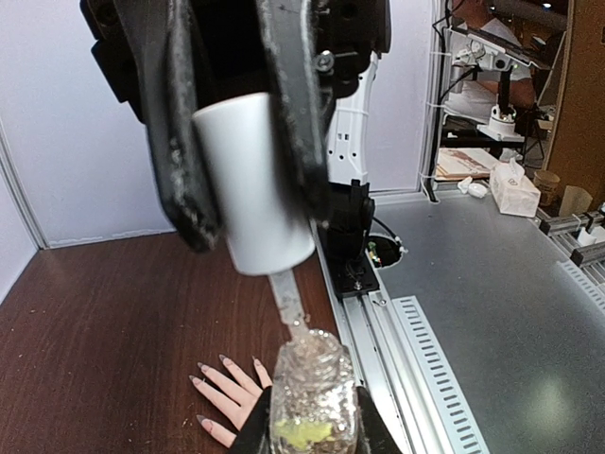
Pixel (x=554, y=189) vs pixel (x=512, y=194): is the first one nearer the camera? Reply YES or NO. NO
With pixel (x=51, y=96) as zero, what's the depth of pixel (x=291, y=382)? Roughly -412 mm.
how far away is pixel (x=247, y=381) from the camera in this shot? Around 343 mm.
